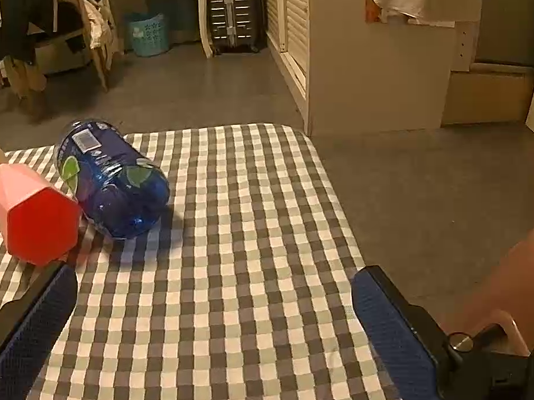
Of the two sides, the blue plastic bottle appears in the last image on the left.
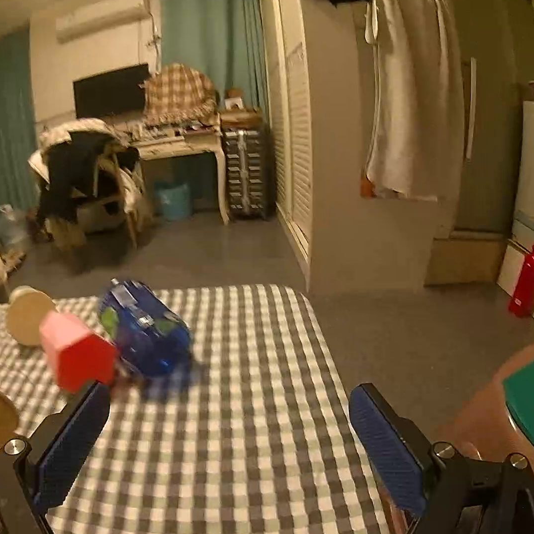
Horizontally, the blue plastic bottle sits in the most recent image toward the left.
